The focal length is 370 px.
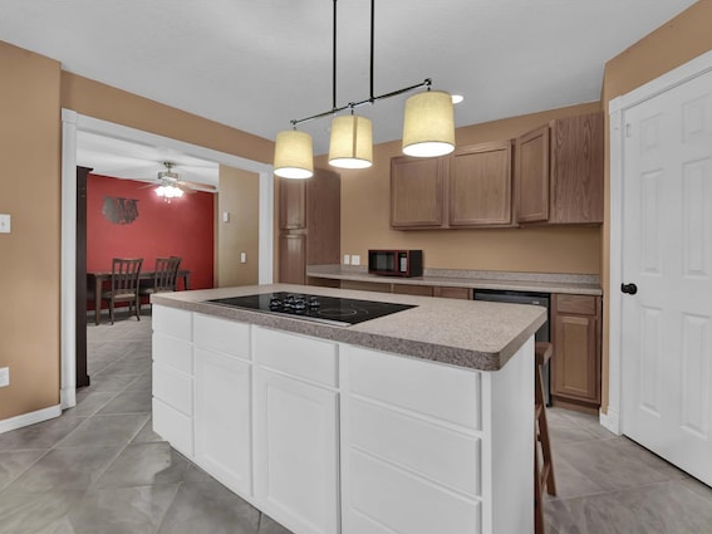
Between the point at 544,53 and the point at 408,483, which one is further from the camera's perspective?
the point at 544,53

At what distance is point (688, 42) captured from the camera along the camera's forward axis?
6.52 ft

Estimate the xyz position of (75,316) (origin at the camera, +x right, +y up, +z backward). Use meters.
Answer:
(-2.29, -0.40, -2.96)

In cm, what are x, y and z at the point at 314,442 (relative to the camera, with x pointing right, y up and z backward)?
(-15, -63, -131)

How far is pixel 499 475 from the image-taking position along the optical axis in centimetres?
98

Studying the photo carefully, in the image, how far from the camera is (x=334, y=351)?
1.25 m

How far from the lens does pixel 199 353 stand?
1.78 metres

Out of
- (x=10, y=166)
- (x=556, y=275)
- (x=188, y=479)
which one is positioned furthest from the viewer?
(x=556, y=275)

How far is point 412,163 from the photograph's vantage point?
12.3 ft

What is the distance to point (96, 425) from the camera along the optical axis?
2415 mm

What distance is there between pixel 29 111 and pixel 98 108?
19.5 inches

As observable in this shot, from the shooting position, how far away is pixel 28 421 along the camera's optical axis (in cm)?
240

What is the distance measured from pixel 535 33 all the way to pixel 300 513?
9.09 ft

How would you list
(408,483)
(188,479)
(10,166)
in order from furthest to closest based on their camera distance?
(10,166)
(188,479)
(408,483)

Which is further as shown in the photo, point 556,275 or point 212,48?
point 556,275

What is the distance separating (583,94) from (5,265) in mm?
4402

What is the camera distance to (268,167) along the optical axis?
4309 mm

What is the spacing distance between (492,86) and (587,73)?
0.64 m

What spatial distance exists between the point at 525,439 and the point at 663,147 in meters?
1.90

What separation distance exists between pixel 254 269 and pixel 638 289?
13.3ft

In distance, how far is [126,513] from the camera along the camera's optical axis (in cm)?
160

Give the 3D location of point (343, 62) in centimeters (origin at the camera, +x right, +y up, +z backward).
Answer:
(-9, 142, -255)

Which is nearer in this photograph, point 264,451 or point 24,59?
point 264,451
